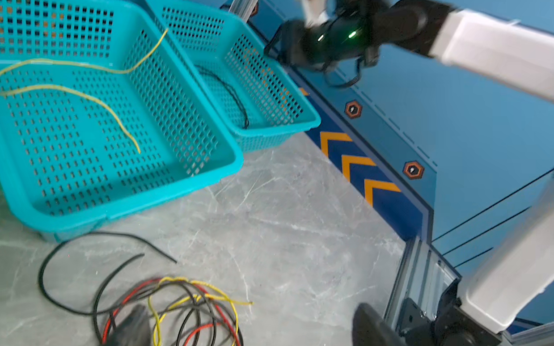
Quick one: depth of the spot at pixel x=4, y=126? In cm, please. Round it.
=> 35
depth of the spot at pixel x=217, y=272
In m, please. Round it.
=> 0.41
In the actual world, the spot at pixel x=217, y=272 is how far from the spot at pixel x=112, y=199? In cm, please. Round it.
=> 16
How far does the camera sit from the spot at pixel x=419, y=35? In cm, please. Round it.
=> 37
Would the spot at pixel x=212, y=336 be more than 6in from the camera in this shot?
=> yep
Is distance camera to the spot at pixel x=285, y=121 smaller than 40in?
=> yep
